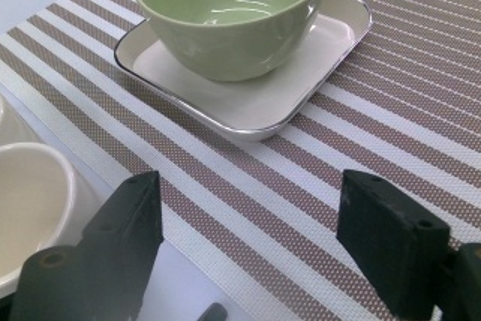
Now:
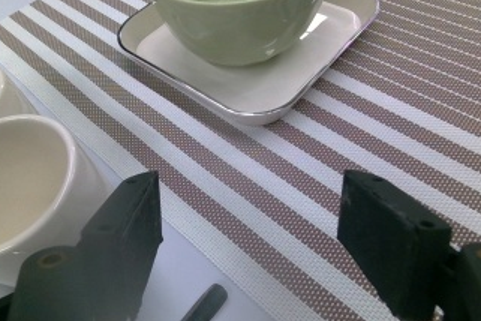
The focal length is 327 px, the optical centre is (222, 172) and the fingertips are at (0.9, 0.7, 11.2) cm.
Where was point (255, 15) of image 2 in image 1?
[250, 34]
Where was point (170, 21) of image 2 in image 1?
[165, 40]
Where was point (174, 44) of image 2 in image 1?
[170, 60]
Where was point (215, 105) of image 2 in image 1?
[212, 123]
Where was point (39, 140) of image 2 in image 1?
[39, 168]
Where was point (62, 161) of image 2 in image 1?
[61, 189]
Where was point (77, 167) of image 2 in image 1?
[76, 193]
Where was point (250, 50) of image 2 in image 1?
[246, 66]
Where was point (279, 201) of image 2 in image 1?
[275, 217]
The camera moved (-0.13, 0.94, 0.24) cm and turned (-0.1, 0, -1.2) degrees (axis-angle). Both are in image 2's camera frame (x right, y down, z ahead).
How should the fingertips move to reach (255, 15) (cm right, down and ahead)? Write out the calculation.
Same point in image 1: (250, 34)
Lens distortion: small
Corrected for the turn = (250, 34) rotated by (0.1, 0, 1.2) degrees = (253, 34)
Disparity in y = 34 - 15 = 19 px
Pixels from centre = 34 - 172 = -138 px
Depth = (focal length × move down - pixels from centre × move ahead) / disparity = (327 × 0.94 - (-138) × 0.24) / 19 = (307.38 - (-33.12)) / 19 = 340.5 / 19 = 17.9 cm
Right of the camera = (x - centre x) × depth / focal length = (255 - 222) × 17.9 / 327 = 1.8 cm
Down from the camera = (y - centre y) × depth / focal length = (15 - 172) × 17.9 / 327 = -8.6 cm
From the fingertips = (right, down, depth) - fingertips = (1.8, -8.6, 17.9) - (0.9, 0.7, 11.2) = (0.9, -9.3, 6.7) cm
Between the fingers? no
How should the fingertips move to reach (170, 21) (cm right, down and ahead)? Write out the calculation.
Same point in image 1: (165, 40)
Lens distortion: small
Corrected for the turn = (165, 40) rotated by (0.1, 0, 1.2) degrees = (168, 38)
Disparity in y = 38 - 21 = 17 px
Pixels from centre = 38 - 172 = -134 px
Depth = (focal length × move down - pixels from centre × move ahead) / disparity = (327 × 0.94 - (-134) × 0.24) / 17 = (307.38 - (-32.16)) / 17 = 339.54 / 17 = 20.0 cm
Right of the camera = (x - centre x) × depth / focal length = (170 - 222) × 20.0 / 327 = -3.2 cm
Down from the camera = (y - centre y) × depth / focal length = (21 - 172) × 20.0 / 327 = -9.2 cm
From the fingertips = (right, down, depth) - fingertips = (-3.2, -9.2, 20.0) - (0.9, 0.7, 11.2) = (-4.1, -9.9, 8.8) cm
Between the fingers? no
